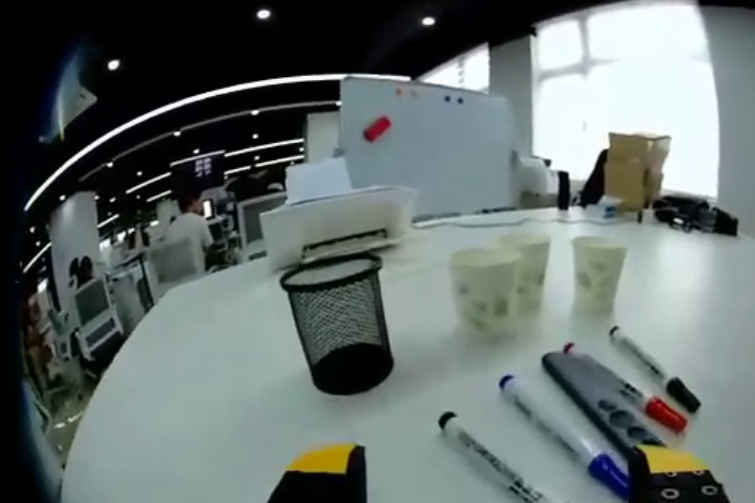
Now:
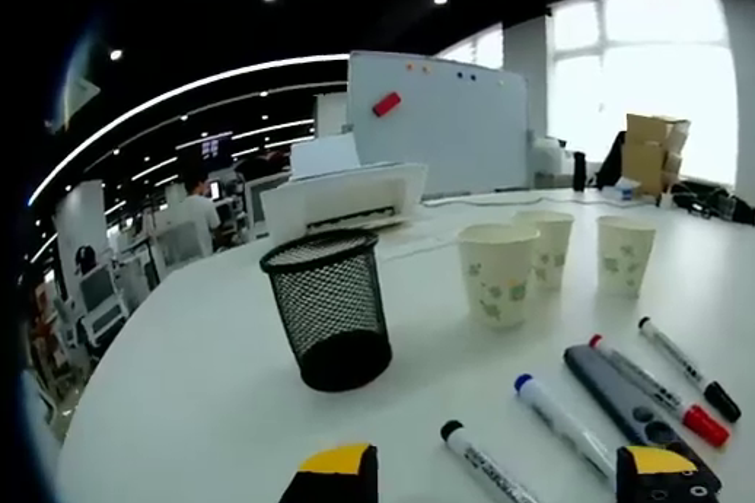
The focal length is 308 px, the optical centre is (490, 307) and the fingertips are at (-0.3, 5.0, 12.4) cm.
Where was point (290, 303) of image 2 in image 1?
[307, 318]
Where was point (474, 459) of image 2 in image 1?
[467, 441]
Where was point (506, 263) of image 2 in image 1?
[491, 282]
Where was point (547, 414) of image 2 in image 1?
[526, 407]
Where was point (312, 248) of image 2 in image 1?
[325, 270]
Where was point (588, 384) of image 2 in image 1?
[561, 382]
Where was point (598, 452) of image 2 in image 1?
[571, 436]
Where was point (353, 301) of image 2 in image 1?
[360, 316]
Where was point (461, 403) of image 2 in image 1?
[454, 400]
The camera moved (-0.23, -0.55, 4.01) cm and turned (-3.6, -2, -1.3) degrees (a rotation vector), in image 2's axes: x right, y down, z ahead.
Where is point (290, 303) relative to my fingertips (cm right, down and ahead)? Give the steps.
In image 1: (307, 318)
Lens distortion: too large to triangulate
Depth by eye ≈ 16.4 cm
Right of the camera ≈ -12.6 cm
Down from the camera ≈ -0.2 cm
From the fingertips = (right, down, depth) - fingertips = (-12.6, -0.2, 16.4) - (-0.3, 5.0, 12.4) = (-12.3, -5.2, 4.0) cm
Would closing now pinch that exact spot? no
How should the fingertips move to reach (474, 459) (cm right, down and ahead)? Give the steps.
In image 1: (467, 441)
Lens distortion: small
Without the rotation = (467, 441) rotated by (3.6, 2, 1.3) degrees = (475, 418)
Shift in y = 418 - 459 = -41 px
Pixels from centre = 418 - 307 = 111 px
Depth = (focal length · move down - pixels from centre · move ahead) / shift = (308 · (-0.55) - 111 · 4.01) / (-41) = (-169.4 - 445.11) / (-41) = -614.51 / (-41) = 15.0 cm
Right of the camera ≈ -0.9 cm
Down from the camera ≈ 8.2 cm
From the fingertips = (right, down, depth) - fingertips = (-0.9, 8.2, 15.0) - (-0.3, 5.0, 12.4) = (-0.6, 3.2, 2.6) cm
Would closing now pinch that exact spot? no
